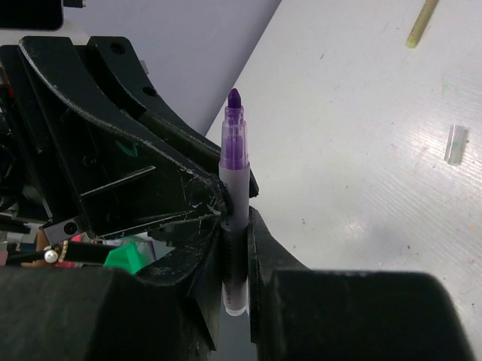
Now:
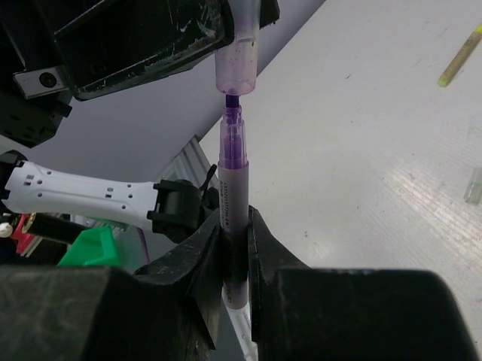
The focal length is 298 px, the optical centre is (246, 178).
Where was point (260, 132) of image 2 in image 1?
[250, 128]
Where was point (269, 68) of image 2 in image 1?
[250, 62]
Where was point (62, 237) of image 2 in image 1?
[95, 259]
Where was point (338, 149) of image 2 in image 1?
[322, 131]
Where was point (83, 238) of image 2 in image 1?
[112, 257]
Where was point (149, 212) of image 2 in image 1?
moved
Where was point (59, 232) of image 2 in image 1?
[91, 256]
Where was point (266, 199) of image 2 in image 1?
[264, 193]
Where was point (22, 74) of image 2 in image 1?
moved
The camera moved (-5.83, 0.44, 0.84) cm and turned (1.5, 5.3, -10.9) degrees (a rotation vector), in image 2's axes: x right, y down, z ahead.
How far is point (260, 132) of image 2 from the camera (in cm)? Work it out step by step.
Same point in image 1: (250, 128)
Lens distortion: small
Corrected for the turn = (250, 128) rotated by (-1.5, -5.3, 10.9) degrees = (231, 135)
Parallax in x = 231 - 260 = -29 px
Pixels from centre = 231 - 246 = -15 px
Depth = (focal length × move right - pixels from centre × move ahead) / parallax = (298 × (-5.83) - (-15) × 0.84) / (-29) = (-1737.34 - (-12.6)) / (-29) = -1724.74 / (-29) = 59.5 cm
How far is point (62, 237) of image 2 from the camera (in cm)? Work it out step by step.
Same point in image 1: (95, 259)
Lens distortion: small
Corrected for the turn = (95, 259) rotated by (-1.5, -5.3, 10.9) degrees = (43, 237)
Parallax in x = 43 - 62 = -19 px
Pixels from centre = 43 - 246 = -203 px
Depth = (focal length × move right - pixels from centre × move ahead) / parallax = (298 × (-5.83) - (-203) × 0.84) / (-19) = (-1737.34 - (-170.52)) / (-19) = -1566.82 / (-19) = 82.5 cm
